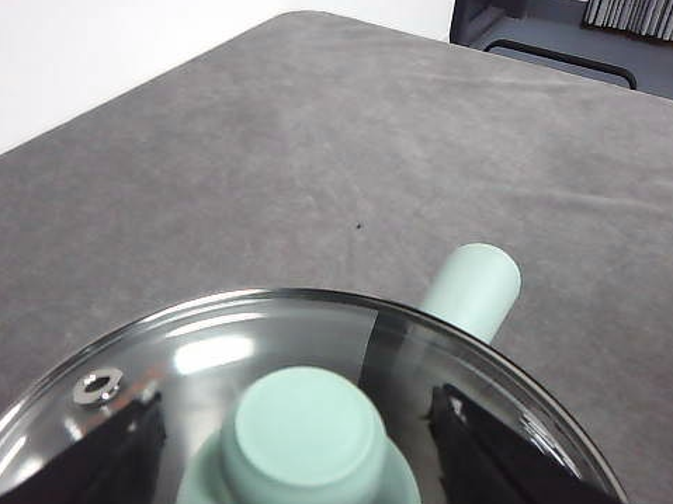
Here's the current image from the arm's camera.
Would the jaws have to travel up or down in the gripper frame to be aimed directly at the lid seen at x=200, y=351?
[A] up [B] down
[B]
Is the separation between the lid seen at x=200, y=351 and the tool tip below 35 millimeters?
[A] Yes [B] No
[B]
